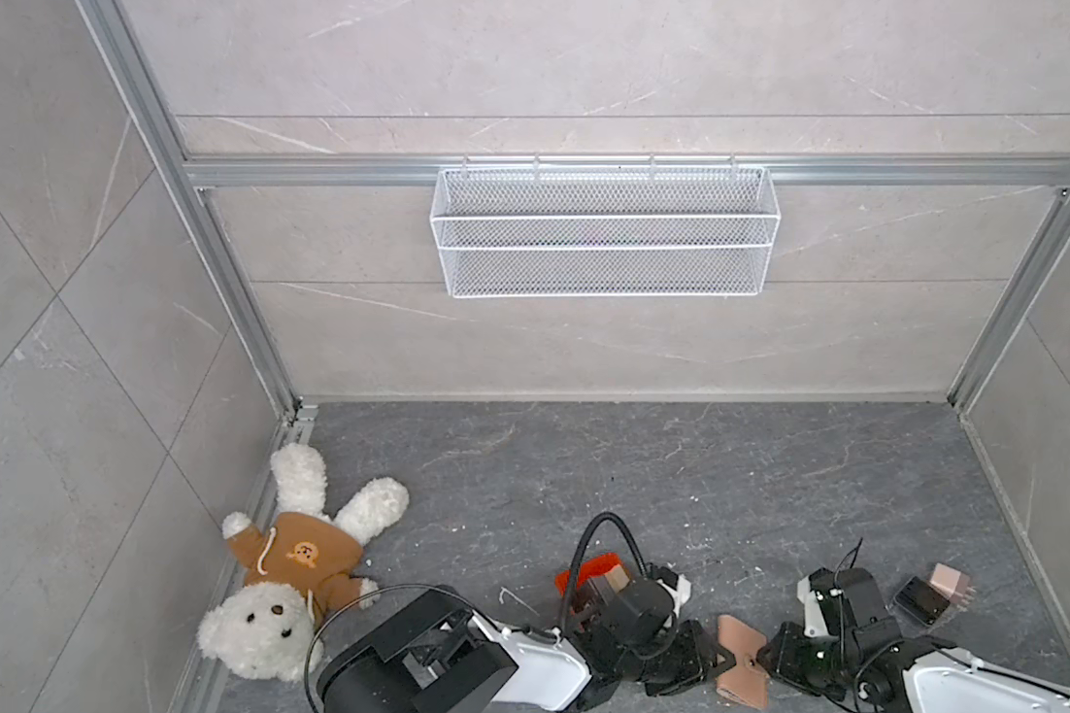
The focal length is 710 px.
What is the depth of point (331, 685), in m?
0.52
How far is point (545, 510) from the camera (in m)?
1.08
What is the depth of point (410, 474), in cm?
113.7
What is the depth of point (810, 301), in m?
1.12
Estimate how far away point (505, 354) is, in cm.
119.9
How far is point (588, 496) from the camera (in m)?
1.10
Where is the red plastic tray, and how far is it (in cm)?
(594, 568), 97.9 cm
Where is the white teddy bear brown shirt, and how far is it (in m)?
(313, 573), 0.931 m
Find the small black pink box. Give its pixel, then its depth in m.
(924, 600), 0.960 m
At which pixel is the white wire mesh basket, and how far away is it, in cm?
(727, 254), 100.5 cm
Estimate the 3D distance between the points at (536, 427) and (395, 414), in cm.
24.7
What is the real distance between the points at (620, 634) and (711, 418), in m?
0.57
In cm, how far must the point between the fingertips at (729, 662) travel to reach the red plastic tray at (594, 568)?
21.8
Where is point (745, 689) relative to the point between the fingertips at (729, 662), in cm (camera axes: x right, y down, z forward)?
2.0, 3.5, 0.4
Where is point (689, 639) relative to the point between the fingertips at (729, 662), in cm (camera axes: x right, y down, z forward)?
-6.0, -4.7, -7.3
